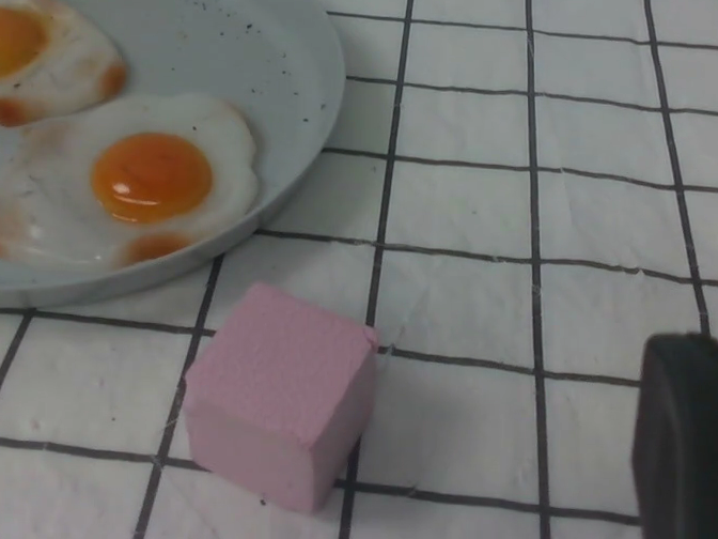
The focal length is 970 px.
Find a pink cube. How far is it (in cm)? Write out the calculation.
Position in the image: (280, 396)
Opposite edges: (233, 483), (323, 308)
Span in the image = sqrt((323 - 233)**2 + (483 - 308)**2) = 197 px
Real span ~ 4.7 cm
Distance from the camera = focal length * real span / span in the image = 970 * 4.7 / 197 = 23.1 cm
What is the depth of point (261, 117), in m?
0.335
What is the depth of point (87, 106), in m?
0.334
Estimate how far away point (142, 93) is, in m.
0.342
